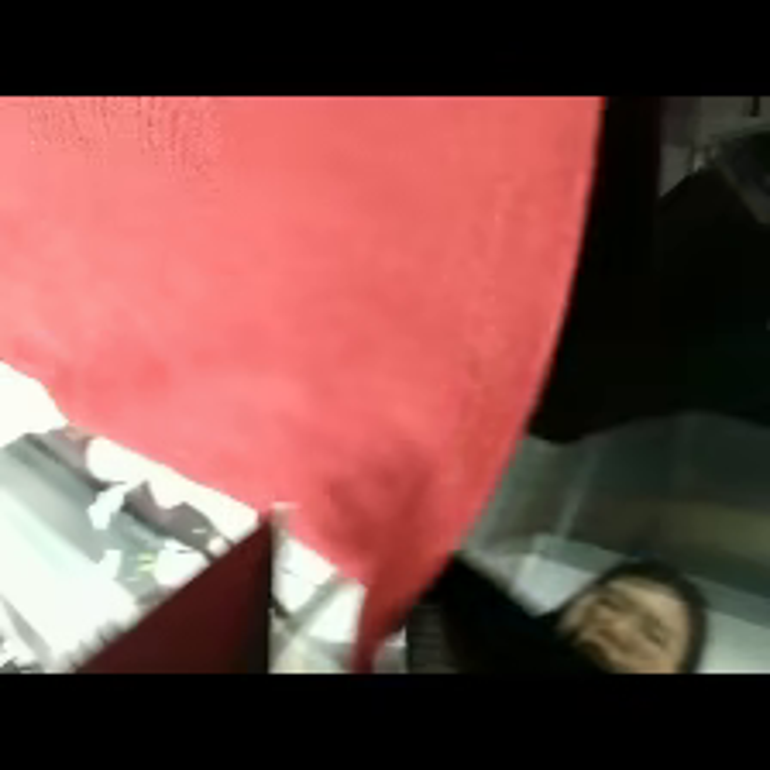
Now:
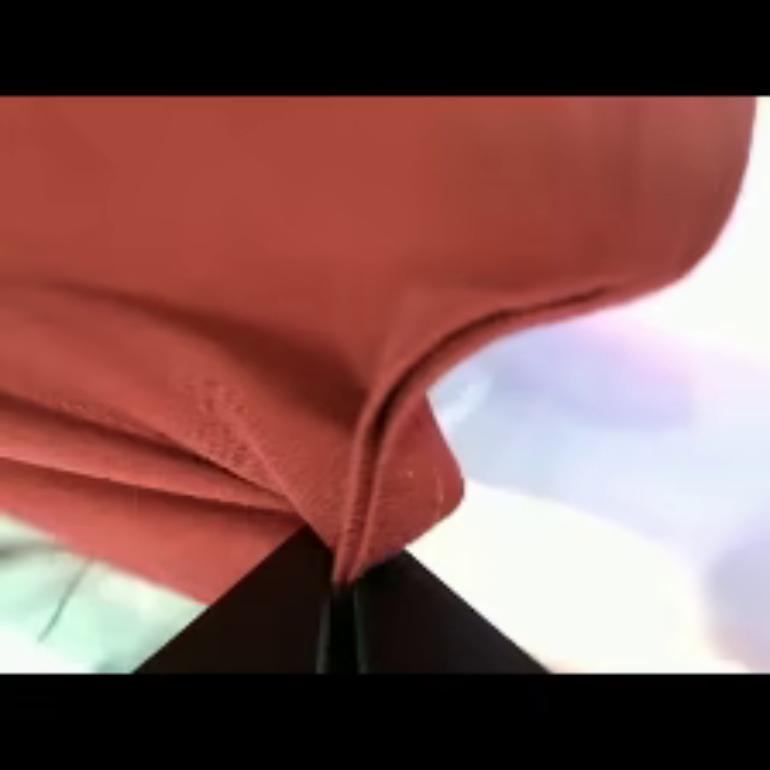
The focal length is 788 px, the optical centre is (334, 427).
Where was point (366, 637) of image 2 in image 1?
on the gripper
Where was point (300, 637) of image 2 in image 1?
on the gripper
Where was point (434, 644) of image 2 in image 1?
on the gripper
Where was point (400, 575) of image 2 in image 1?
on the gripper
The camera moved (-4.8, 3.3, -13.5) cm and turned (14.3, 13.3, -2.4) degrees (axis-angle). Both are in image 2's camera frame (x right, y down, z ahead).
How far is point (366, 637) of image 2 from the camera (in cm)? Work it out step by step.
Match in image 1: it moves with the camera, so can't triangulate
Depth: about 11.2 cm
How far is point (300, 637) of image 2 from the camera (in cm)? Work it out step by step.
Match in image 1: it moves with the camera, so can't triangulate
Depth: about 11.1 cm
